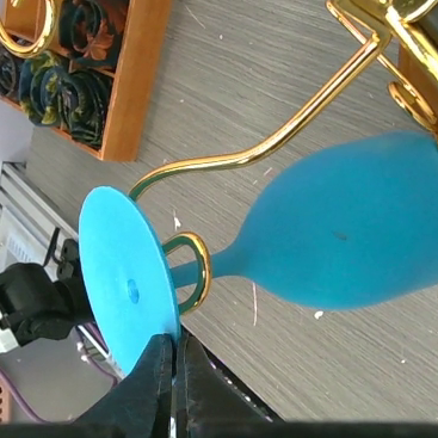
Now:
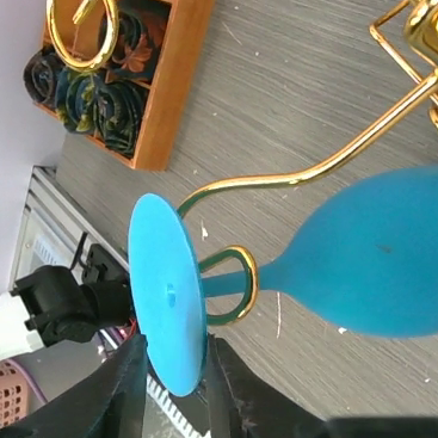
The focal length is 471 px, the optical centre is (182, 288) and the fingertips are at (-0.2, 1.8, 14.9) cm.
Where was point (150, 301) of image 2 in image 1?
[109, 296]
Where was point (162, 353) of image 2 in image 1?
[126, 349]
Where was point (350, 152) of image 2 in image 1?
[296, 124]
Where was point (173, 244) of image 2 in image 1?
[132, 235]
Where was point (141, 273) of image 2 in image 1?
[96, 268]
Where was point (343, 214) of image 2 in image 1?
[292, 193]
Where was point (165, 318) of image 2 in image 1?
[127, 313]
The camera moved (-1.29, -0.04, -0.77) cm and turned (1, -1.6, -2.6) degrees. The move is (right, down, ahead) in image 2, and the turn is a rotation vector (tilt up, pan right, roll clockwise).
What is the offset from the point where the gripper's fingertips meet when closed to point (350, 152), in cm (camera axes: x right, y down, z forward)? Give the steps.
Match in image 1: (296, 124)
Lens distortion: small
With the camera's turn undone = (296, 124) rotated by (-1, 1.6, 2.6) degrees = (316, 138)
Shift in x = 316 - 350 = -34 px
Pixels from centre = 316 - 182 = 134 px
Depth = (focal length * move right - pixels from centre * move ahead) / shift = (471 * (-1.29) - 134 * (-0.77)) / (-34) = (-607.59 - (-103.18)) / (-34) = -504.41 / (-34) = 14.8 cm
Right of the camera = (x - centre x) * depth / focal length = (350 - 182) * 14.8 / 471 = 5.3 cm
Down from the camera = (y - centre y) * depth / focal length = (152 - 288) * 14.8 / 471 = -4.3 cm
From the fingertips = (right, down, depth) - fingertips = (5.3, -4.3, 14.8) - (-0.2, 1.8, 14.9) = (5.5, -6.1, -0.1) cm
Between the fingers? no
